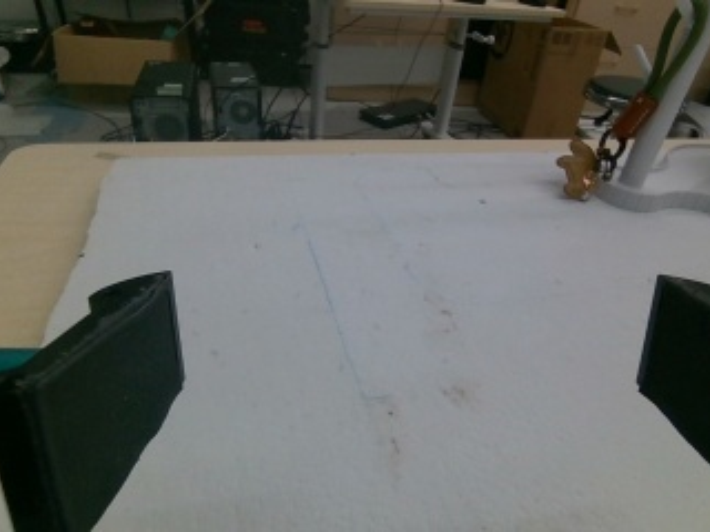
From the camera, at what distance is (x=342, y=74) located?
6.705 ft

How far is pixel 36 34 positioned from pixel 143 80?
145.2 centimetres

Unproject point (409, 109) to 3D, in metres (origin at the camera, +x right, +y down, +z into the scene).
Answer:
(0.267, -0.770, 2.366)

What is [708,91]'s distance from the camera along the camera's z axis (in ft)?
8.380

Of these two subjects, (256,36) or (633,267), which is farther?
(256,36)

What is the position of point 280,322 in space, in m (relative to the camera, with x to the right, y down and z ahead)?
(-0.038, 0.029, 0.245)

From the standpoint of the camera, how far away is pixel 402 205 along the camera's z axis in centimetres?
35.7

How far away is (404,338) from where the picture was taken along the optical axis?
244 mm

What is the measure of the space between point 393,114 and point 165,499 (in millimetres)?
2325

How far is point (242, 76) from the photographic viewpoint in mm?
1603

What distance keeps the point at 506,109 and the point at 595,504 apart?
242.0 centimetres

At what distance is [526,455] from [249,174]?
0.278 meters

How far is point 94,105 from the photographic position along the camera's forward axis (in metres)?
2.226

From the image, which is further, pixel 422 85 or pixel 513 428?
pixel 422 85

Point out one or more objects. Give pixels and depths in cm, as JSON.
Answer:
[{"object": "post", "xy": [666, 100], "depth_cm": 35.7}, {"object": "charm", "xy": [580, 171], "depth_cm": 39.3}]

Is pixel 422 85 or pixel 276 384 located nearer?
pixel 276 384

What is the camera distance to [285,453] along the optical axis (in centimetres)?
18.7

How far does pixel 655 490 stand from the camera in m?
0.187
